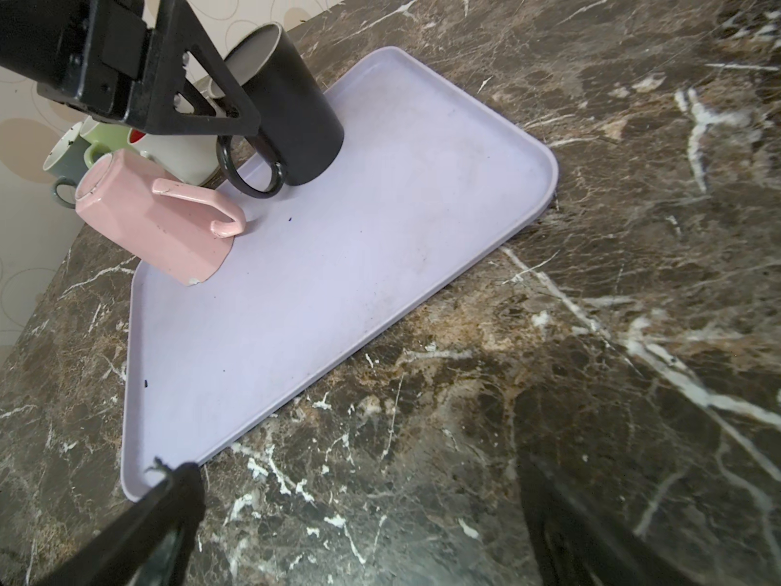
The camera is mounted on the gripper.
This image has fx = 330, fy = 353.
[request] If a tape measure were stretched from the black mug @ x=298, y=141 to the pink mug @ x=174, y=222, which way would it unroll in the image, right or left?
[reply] left
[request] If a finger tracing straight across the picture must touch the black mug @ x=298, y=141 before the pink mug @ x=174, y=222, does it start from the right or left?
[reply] right
